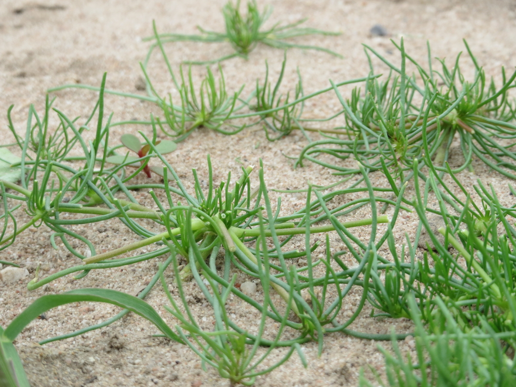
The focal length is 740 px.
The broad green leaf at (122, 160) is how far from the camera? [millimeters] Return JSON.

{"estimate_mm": 277}

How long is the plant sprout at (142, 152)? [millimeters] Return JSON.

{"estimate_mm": 26}

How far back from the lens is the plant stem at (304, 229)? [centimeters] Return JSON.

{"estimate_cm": 23.6}

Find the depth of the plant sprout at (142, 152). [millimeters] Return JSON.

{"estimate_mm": 280}

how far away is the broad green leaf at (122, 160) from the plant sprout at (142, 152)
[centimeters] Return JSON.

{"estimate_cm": 0.8}

